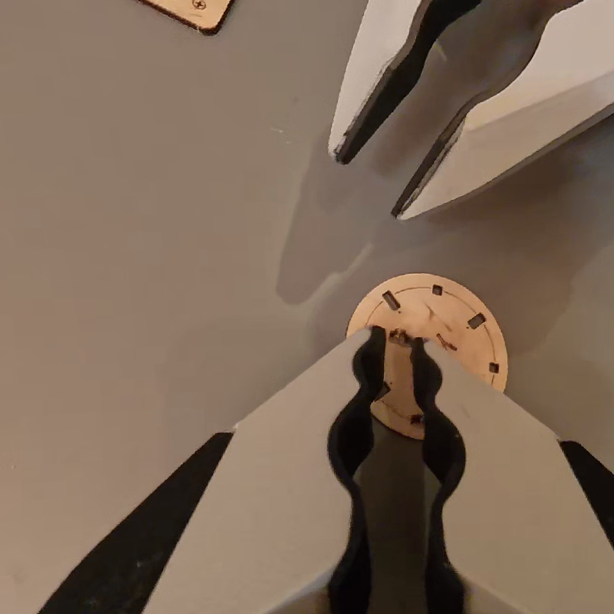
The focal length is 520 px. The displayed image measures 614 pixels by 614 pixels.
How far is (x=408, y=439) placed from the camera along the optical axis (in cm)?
14.6

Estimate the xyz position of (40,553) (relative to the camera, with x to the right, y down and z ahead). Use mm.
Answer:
(-60, 58, 126)

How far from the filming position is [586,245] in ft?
0.594

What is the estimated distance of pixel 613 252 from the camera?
0.182 meters

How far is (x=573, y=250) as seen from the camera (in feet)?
0.589

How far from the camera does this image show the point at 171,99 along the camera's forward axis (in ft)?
0.574

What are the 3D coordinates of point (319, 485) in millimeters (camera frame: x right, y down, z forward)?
(2, 30, 82)

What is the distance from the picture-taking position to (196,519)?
0.260 feet

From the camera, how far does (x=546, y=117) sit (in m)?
0.111

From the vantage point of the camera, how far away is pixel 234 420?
142 mm

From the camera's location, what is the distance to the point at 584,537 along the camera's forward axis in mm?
65

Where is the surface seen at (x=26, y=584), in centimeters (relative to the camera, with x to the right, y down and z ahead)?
(-6.2, 6.4, 12.3)
